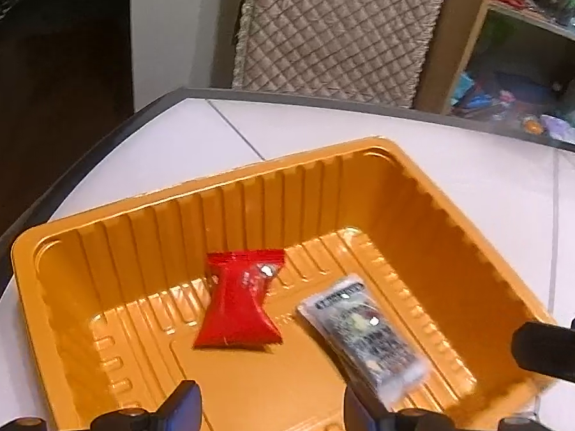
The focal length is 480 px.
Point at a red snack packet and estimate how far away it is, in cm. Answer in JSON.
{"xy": [235, 316], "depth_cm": 28.3}
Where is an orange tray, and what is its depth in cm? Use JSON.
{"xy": [111, 281], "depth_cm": 28.9}
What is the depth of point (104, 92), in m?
1.681
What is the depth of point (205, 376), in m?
0.282
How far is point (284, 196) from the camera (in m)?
0.321
